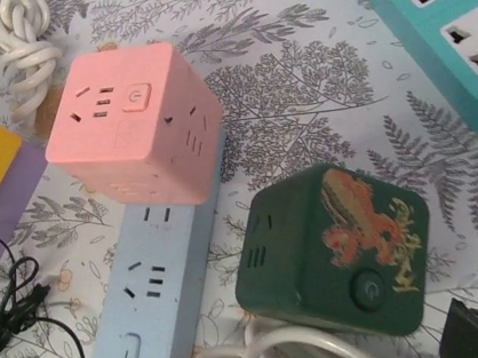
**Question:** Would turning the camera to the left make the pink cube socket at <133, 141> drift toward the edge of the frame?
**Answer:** no

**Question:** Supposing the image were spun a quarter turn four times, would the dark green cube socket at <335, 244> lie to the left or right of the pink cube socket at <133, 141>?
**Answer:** right

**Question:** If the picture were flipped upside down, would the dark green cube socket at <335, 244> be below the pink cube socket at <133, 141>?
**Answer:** no

